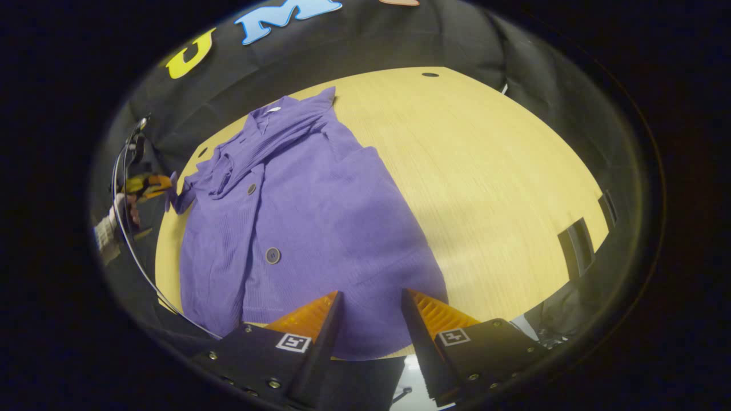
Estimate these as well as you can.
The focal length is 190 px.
Find a purple buttoned garment and give the pixel. Answer "NOT_FOUND" if you can't see it.
(x=319, y=211)
how far away is the wooden table at (x=491, y=165) from the surface at (x=495, y=284)
Report lengths in m. Answer "NOT_FOUND" if you can't see it.
0.160 m
Estimate depth: the surface at (x=259, y=103). Report lengths in m.
0.493 m
